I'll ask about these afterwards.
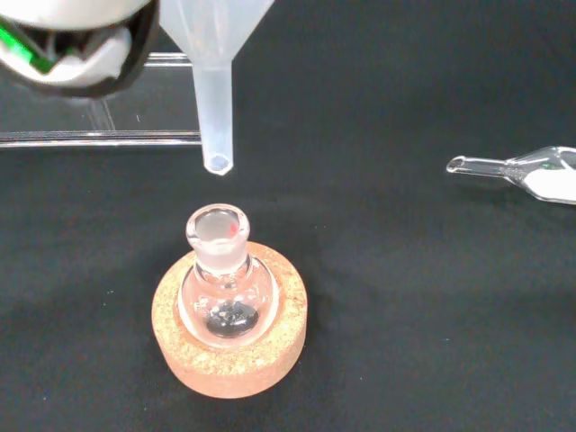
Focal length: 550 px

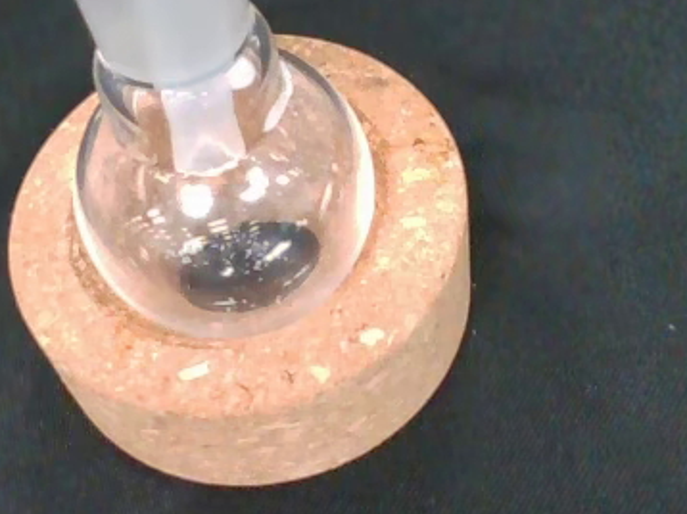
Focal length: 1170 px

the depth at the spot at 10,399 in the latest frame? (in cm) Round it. Approximately 21 cm
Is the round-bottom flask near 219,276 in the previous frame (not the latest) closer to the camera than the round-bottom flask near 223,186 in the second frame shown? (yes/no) No
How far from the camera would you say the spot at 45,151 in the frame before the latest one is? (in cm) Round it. Approximately 39 cm
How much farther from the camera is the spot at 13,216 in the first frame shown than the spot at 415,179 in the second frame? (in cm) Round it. 16 cm
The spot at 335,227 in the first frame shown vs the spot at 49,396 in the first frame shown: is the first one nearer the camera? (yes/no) No
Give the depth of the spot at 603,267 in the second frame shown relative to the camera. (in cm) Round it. Approximately 22 cm
